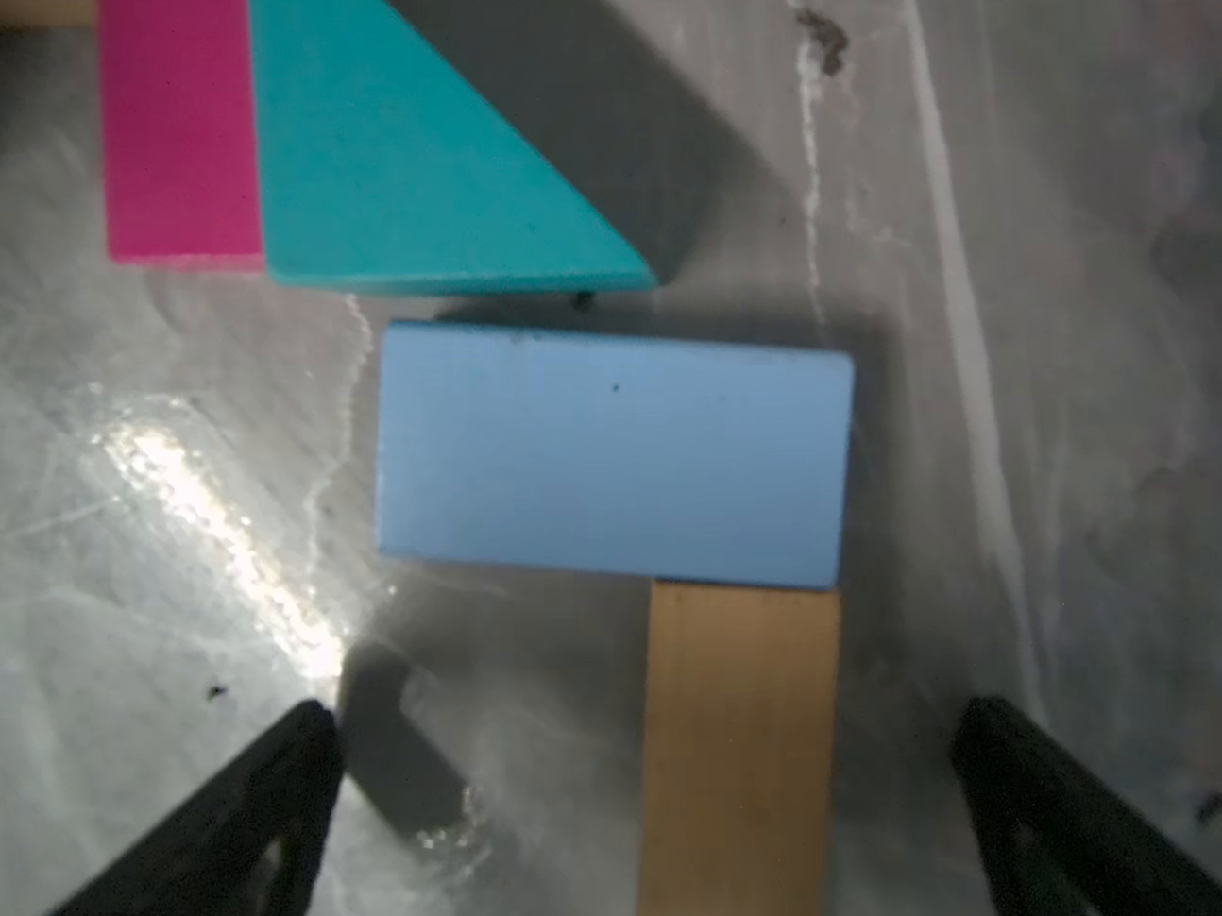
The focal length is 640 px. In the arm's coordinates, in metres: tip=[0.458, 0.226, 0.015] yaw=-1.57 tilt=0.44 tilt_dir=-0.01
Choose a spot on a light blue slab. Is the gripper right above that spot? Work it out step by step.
Light blue slab: at (563, 451)
Going straight down, the gripper lands at: (649, 746)
Error right in the image: about -0.012 m
Error up in the image: about 0.043 m
Image right, in the arm's axes = (cos(yaw), sin(yaw)) = (cos(-1.57), sin(-1.57)) = (0.001, -1.000)
Image up, in the arm's axes = (-sin(yaw), cos(yaw)) = (1.000, 0.001)
Move = error right * image right + error up * image up = -0.012 * (0.001, -1.000) + 0.043 * (1.000, 0.001) = (0.043, 0.012) m
Goal = tip + move = (0.458, 0.226) + (0.043, 0.012) = (0.501, 0.238) m
Length of the move = sqrt(0.043^2 + 0.012^2) = 0.045 m
Lined up (within 0.02 m)? 0.045 >= 0.02, so no
